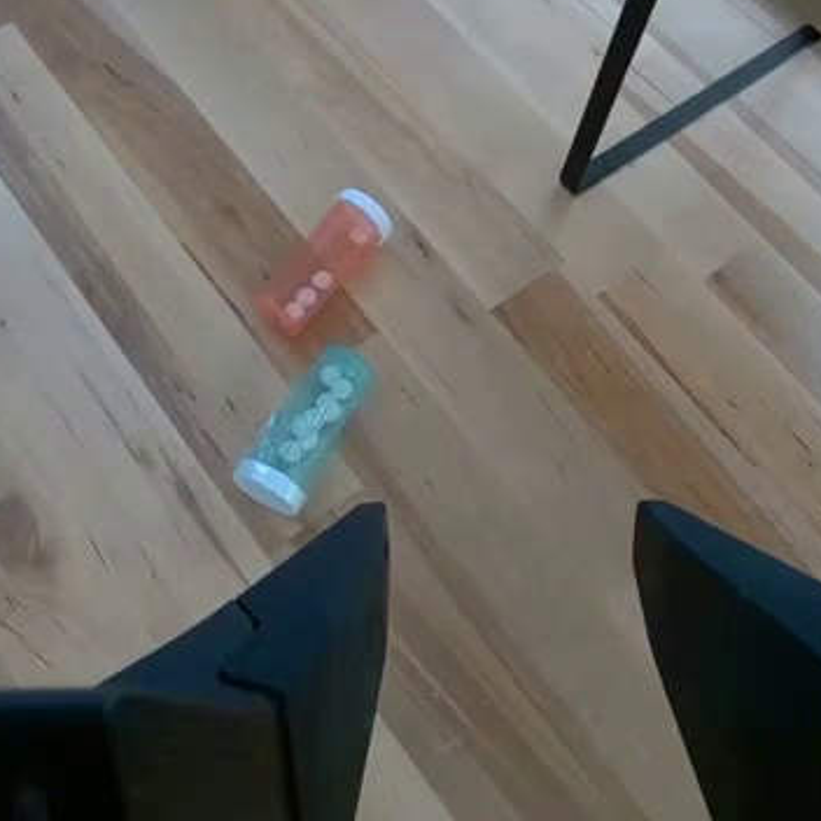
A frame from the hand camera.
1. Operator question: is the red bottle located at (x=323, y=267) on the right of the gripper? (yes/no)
No
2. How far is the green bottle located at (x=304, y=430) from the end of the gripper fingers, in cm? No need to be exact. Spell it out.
Eighteen centimetres
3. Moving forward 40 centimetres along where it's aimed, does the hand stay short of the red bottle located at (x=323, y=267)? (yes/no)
No
